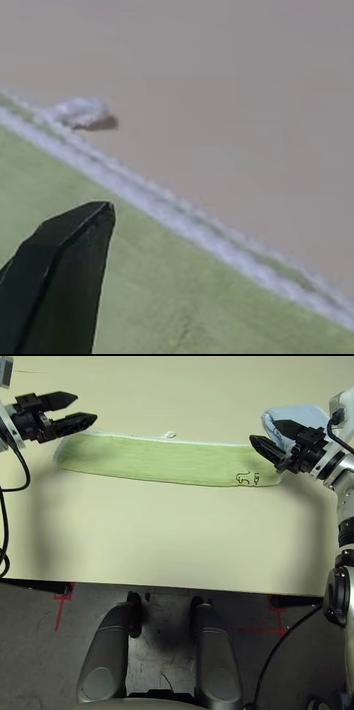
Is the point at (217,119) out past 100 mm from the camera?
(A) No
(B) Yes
(B)
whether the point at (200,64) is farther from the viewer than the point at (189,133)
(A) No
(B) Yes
(B)
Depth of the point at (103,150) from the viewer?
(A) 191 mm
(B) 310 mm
(B)
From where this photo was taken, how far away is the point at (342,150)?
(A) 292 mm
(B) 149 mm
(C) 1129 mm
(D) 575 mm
(A)
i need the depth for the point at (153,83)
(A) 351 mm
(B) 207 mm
(A)
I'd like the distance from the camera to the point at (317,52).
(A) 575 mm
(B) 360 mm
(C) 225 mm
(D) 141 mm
(B)
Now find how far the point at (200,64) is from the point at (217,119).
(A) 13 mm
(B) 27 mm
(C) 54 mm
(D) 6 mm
(C)
